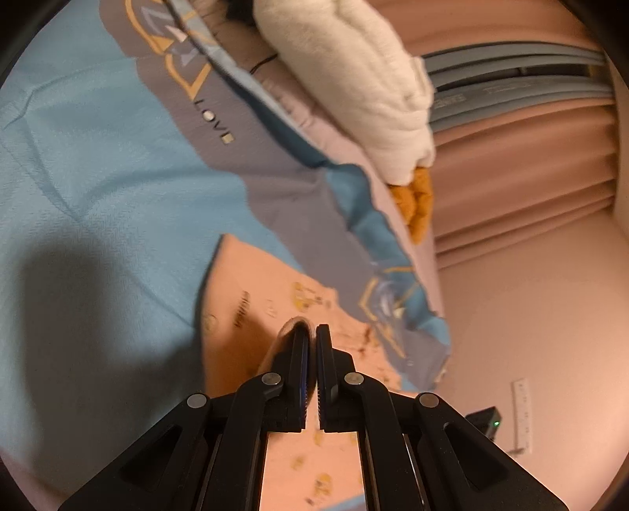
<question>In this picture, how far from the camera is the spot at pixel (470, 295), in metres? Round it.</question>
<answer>1.29 metres</answer>
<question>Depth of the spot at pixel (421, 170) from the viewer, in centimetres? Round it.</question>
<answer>51 centimetres</answer>
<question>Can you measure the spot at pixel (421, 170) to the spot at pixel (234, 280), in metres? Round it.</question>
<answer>0.53 metres</answer>
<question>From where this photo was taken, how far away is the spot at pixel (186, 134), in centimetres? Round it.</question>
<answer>16 centimetres</answer>
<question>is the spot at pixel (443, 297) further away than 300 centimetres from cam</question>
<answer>no</answer>
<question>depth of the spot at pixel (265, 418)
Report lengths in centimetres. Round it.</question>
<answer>6 centimetres</answer>
